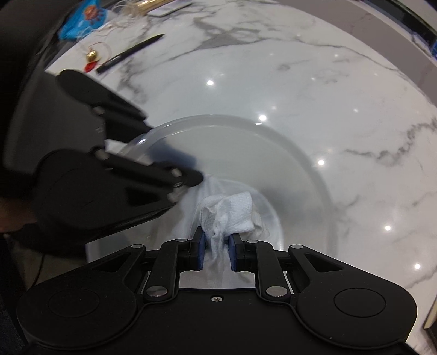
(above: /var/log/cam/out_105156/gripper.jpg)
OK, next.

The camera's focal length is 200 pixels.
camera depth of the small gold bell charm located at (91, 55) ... 11.0 inches
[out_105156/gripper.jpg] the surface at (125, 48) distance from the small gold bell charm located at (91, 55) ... 2.8 inches
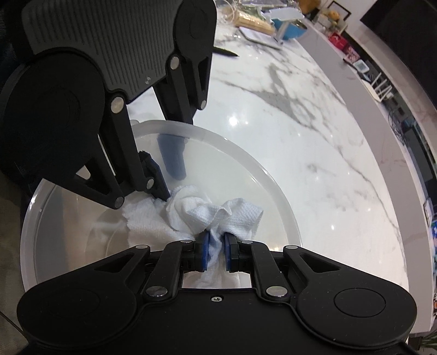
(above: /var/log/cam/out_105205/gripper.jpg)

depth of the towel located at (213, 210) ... 4.8 inches
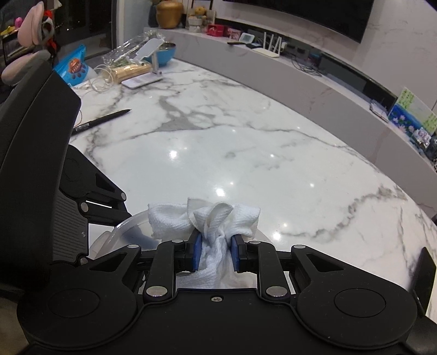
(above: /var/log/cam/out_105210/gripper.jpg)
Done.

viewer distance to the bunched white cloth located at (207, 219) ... 4.5 inches
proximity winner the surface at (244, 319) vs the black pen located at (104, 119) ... The surface at (244, 319)
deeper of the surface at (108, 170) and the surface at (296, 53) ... The surface at (296, 53)
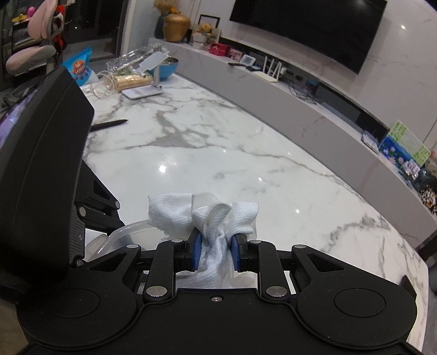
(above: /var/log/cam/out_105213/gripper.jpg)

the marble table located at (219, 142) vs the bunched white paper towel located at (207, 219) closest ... The bunched white paper towel
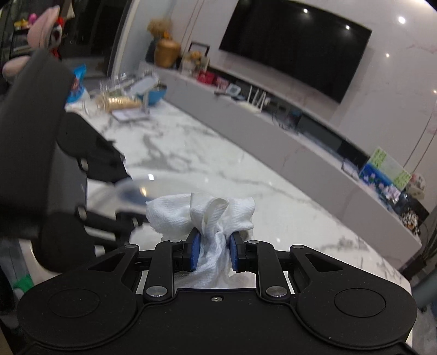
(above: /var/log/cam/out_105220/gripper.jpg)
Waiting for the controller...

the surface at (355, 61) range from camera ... 38.5 inches
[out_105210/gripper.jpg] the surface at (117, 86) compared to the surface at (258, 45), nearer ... The surface at (117, 86)
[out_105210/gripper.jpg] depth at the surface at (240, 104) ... 17.8 inches
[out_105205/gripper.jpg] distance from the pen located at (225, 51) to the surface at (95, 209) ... 12.2 inches
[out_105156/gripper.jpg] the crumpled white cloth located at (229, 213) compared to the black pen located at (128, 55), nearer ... The crumpled white cloth
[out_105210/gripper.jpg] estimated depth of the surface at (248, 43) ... 54.9 inches
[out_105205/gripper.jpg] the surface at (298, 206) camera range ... 8.8 inches
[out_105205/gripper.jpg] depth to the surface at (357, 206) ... 10.8 inches
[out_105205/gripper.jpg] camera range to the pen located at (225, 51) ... 11.7 inches
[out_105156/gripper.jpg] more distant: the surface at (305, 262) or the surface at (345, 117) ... The surface at (345, 117)
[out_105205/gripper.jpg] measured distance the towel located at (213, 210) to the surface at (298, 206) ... 5.6 inches
